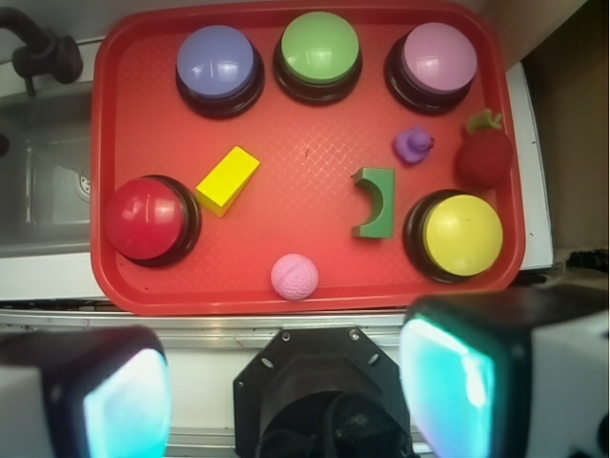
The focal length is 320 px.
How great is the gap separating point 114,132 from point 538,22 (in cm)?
41.8

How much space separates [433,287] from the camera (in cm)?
29.9

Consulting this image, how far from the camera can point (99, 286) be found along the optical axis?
29.1 centimetres

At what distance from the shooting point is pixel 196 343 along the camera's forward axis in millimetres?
298

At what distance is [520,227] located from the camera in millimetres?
291

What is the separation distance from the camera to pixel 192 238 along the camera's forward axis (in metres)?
0.29

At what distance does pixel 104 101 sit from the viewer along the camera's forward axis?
0.31m

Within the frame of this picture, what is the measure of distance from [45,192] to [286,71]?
10.89 inches

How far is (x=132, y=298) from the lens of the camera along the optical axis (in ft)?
0.96

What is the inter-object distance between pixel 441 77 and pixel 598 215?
195 mm

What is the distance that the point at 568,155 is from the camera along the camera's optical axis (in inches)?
11.48

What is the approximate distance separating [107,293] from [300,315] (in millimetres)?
185

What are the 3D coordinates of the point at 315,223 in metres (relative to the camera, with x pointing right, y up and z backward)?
(0.024, 0.010, -0.305)

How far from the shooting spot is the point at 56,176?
314mm

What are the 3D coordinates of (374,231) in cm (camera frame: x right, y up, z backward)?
(7.4, 0.2, -27.5)

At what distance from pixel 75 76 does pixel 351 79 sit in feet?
0.96

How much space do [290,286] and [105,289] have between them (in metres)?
0.18

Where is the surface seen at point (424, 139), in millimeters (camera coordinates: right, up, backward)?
(122, 85, -281)
